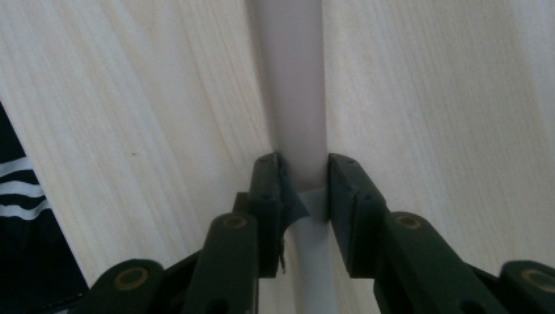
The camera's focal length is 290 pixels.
The point at 107,259 closer than 3 inches to the lens?
no
How far is the point at 107,259 to the point at 487,165? [inches]
6.8
dist the point at 68,89 to the point at 330,80? [inches]
4.3
Estimate the real-world distance between the point at 89,90 and the point at 486,77. [inches]
6.5
Which is closest to the camera between the point at 437,284 and the point at 486,77?
point at 437,284
Tell me the distance from the viewpoint to the point at 330,80. [inches]
4.7
